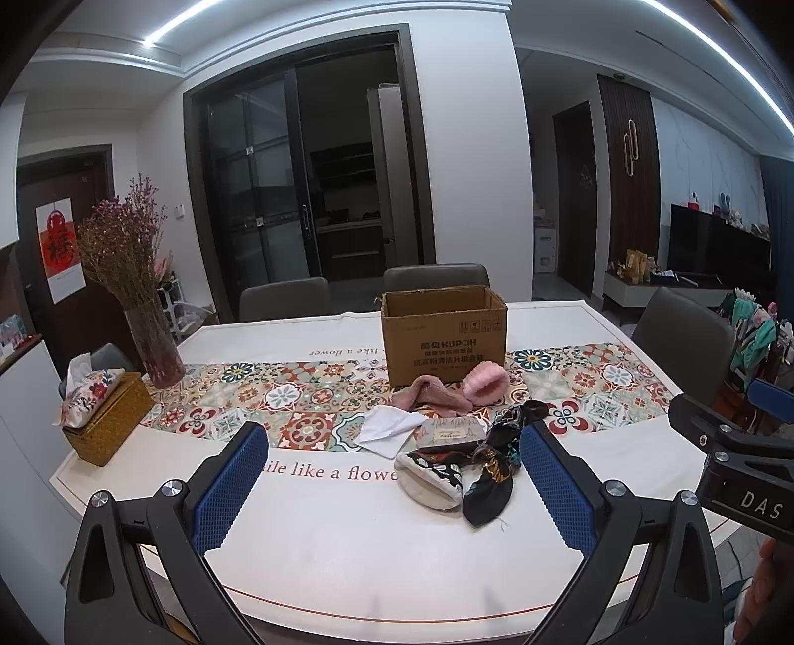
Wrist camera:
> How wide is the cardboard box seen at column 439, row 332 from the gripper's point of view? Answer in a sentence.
Side to side, the width of the cardboard box seen at column 439, row 332 is about 226 mm.
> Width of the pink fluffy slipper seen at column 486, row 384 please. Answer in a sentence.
The pink fluffy slipper seen at column 486, row 384 is roughly 81 mm across.
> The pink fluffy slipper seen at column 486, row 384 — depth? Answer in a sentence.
The z-distance from the camera to the pink fluffy slipper seen at column 486, row 384 is 501 mm.
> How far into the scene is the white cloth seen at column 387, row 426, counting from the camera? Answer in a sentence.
Relative to the camera, the white cloth seen at column 387, row 426 sits at a depth of 486 mm.
